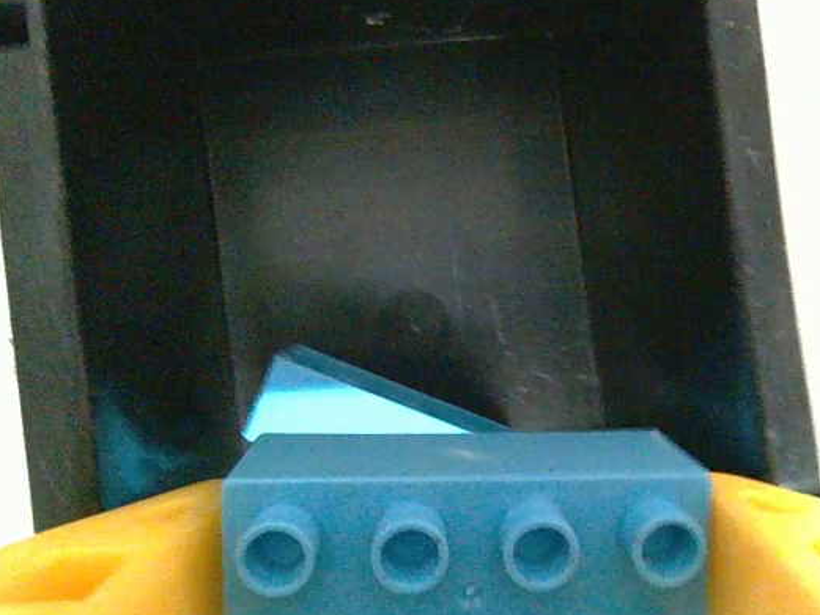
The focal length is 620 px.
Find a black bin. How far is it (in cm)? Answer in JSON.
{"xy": [38, 294], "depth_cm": 8.7}
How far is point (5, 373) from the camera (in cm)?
15.8
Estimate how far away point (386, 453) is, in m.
0.081
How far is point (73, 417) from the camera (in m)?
0.087
